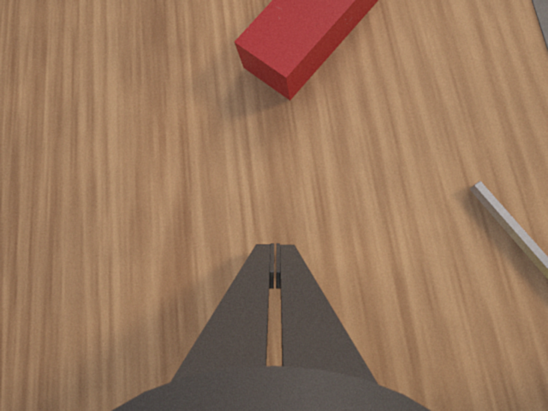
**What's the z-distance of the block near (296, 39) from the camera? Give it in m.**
Around 0.165 meters

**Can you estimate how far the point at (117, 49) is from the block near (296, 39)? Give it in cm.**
Around 11.4 centimeters

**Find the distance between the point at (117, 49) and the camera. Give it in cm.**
Around 20.5 centimeters

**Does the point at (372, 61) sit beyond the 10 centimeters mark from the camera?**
Yes

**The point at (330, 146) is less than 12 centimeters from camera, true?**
No

